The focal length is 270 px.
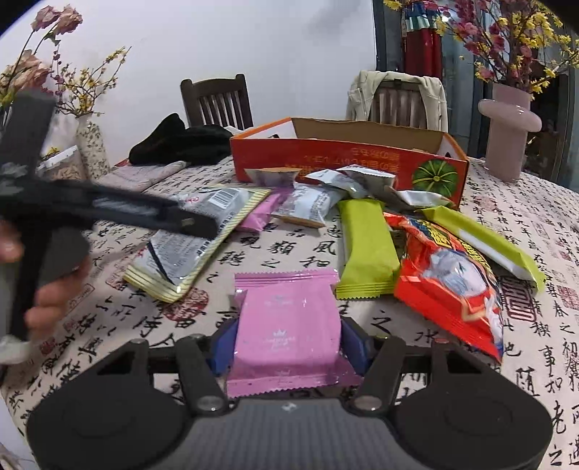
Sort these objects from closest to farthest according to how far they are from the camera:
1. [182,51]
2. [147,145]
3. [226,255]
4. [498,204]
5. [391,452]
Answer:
[391,452]
[226,255]
[498,204]
[147,145]
[182,51]

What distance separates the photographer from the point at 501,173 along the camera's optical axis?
0.403m

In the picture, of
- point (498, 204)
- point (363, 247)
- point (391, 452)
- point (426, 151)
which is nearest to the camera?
point (391, 452)

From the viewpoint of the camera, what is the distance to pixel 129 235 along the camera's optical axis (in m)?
0.295

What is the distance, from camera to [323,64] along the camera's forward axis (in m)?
1.499

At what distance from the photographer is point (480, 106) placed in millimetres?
383

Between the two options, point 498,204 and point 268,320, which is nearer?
point 268,320

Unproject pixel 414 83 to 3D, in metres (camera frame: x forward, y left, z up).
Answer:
(0.998, -0.604, 0.866)

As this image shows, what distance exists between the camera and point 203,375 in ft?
0.219

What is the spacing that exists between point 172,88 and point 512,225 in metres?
1.075

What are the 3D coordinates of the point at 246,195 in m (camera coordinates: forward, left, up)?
(0.287, 0.048, 0.072)

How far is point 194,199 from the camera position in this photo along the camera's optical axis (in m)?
0.268

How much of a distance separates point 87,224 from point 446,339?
0.808ft

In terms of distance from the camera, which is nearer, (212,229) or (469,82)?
(212,229)

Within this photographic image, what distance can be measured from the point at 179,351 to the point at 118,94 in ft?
2.936

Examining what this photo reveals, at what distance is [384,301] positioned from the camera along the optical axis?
187 mm

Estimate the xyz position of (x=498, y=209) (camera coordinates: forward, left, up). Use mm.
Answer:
(301, -304, 75)

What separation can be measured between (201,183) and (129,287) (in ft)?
0.827

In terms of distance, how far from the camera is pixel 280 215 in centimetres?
27.2

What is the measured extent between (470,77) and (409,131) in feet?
6.001

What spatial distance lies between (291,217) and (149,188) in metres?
0.327

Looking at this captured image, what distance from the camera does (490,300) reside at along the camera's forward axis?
132 mm

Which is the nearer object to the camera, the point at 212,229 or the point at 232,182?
the point at 212,229
